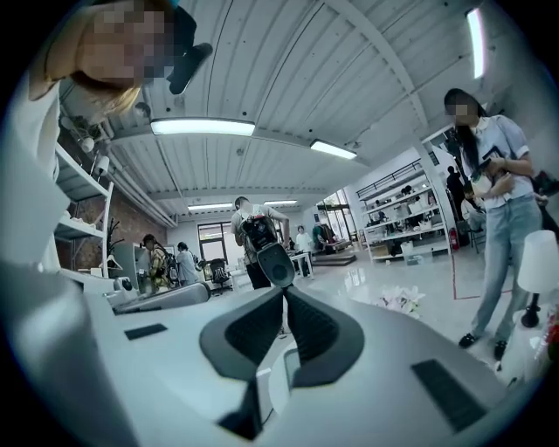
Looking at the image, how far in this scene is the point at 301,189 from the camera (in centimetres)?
445.3

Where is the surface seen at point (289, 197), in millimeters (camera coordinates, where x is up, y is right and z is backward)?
(878, 235, -4607)

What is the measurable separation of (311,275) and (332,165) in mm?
3227

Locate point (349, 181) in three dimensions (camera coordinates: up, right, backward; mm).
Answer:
(1422, 2294, -4138)

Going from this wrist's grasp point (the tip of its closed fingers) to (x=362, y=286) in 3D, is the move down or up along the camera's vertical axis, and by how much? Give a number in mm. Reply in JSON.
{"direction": "down", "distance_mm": 1190}

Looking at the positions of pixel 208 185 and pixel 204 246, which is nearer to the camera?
pixel 208 185

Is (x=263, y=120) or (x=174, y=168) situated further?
(x=174, y=168)

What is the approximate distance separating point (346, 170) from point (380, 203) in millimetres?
1437

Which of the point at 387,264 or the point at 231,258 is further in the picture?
the point at 231,258

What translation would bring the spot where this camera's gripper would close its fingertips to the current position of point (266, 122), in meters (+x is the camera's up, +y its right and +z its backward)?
(1.618, -0.245, -1.662)

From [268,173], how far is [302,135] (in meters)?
1.280

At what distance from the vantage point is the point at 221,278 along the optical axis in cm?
396.0

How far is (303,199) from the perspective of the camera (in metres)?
4.991

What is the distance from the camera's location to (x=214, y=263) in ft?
14.074

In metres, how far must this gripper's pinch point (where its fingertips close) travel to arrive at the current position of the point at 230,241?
5.084

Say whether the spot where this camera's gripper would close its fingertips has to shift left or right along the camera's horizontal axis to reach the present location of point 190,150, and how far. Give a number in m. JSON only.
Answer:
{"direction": "left", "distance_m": 1.594}

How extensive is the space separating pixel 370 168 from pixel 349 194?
2482 millimetres

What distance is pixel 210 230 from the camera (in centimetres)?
457.8

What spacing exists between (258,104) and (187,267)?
122.07 inches

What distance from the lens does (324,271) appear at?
4.025m

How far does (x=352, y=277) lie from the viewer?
9.295 feet

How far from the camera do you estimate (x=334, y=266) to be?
427.0cm

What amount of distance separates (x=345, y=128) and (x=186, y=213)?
5.320 meters

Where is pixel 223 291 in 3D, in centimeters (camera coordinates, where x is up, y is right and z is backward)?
(-228.1, -198.2, -387.1)

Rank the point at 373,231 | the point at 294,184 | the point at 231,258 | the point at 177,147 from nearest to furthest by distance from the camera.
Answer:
the point at 177,147
the point at 373,231
the point at 294,184
the point at 231,258

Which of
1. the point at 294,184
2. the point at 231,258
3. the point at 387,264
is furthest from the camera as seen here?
the point at 231,258

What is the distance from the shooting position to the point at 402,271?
2.041 metres
